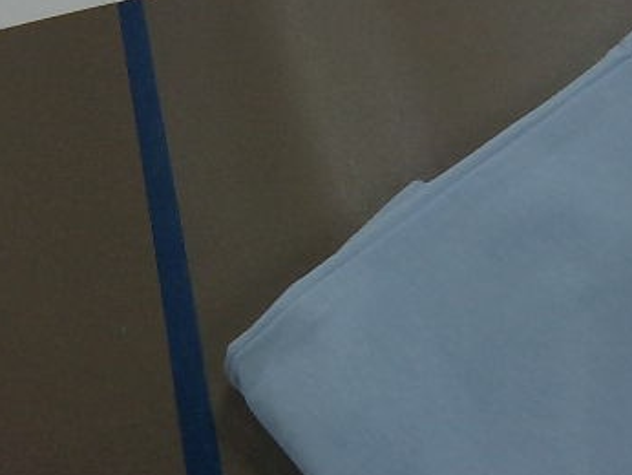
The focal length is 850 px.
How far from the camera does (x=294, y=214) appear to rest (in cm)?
29.2

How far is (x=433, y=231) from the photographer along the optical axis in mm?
271

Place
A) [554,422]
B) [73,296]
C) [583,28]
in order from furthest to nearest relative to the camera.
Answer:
[583,28]
[73,296]
[554,422]

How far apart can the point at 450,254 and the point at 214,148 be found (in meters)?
0.096

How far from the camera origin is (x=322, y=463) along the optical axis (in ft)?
0.796

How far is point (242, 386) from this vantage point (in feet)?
0.839

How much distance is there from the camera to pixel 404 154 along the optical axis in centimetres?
29.7

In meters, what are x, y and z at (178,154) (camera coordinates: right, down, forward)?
(-0.049, -0.030, 0.311)

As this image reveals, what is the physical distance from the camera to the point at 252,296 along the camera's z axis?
0.280 meters

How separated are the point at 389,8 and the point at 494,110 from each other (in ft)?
0.209

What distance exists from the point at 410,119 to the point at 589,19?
8.4 cm

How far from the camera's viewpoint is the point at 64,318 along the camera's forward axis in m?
0.286

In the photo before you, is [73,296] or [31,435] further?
[73,296]

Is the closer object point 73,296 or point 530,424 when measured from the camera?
point 530,424

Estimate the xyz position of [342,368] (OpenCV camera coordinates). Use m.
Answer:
(0.008, 0.038, 0.252)

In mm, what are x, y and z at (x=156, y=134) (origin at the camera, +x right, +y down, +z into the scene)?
(-58, -38, 316)

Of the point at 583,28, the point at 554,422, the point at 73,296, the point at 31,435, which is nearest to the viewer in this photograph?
the point at 554,422

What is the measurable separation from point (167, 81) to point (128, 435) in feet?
0.434

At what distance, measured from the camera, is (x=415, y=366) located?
25.3 centimetres

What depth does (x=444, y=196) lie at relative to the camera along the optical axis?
276 millimetres

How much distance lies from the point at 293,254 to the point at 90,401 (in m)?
0.075

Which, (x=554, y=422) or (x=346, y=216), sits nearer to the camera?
(x=554, y=422)

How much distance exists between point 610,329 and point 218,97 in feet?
0.536
